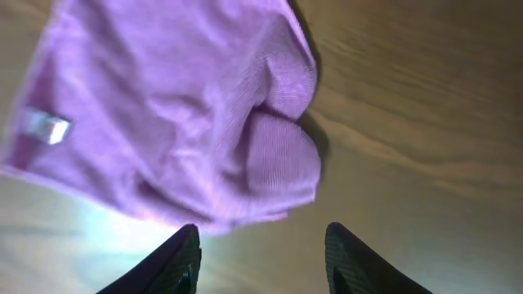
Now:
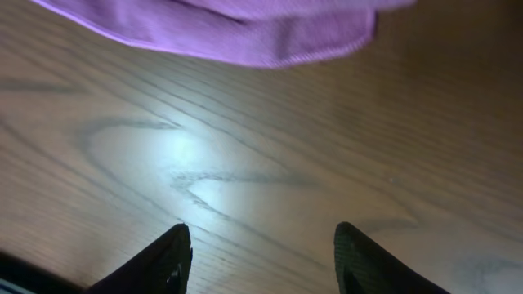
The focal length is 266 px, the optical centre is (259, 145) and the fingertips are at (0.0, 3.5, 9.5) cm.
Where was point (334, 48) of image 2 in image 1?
[270, 215]
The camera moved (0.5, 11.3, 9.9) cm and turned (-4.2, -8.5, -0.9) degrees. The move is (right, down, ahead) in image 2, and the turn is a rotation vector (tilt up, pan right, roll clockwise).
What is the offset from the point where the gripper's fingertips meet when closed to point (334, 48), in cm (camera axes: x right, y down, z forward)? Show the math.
In image 1: (270, 215)
Lens distortion: small
Without the rotation = (270, 215) rotated by (4.2, 8.5, 0.9) degrees = (309, 196)
Parallax in y = 196 - 48 = 148 px
Pixels from centre = 196 - 145 = 51 px
Depth = (focal length * move down - pixels from centre * move ahead) / parallax = (266 * 11.3 - 51 * 9.9) / 148 = (3005.8 - 504.9) / 148 = 2500.9 / 148 = 16.9 cm
Right of the camera = (x - centre x) * depth / focal length = (334 - 259) * 16.9 / 266 = 4.8 cm
Down from the camera = (y - centre y) * depth / focal length = (48 - 145) * 16.9 / 266 = -6.2 cm
From the fingertips = (right, down, depth) - fingertips = (4.8, -6.2, 16.9) - (0.0, 3.5, 9.5) = (4.8, -9.7, 7.4) cm
Would closing now pinch that exact spot? no
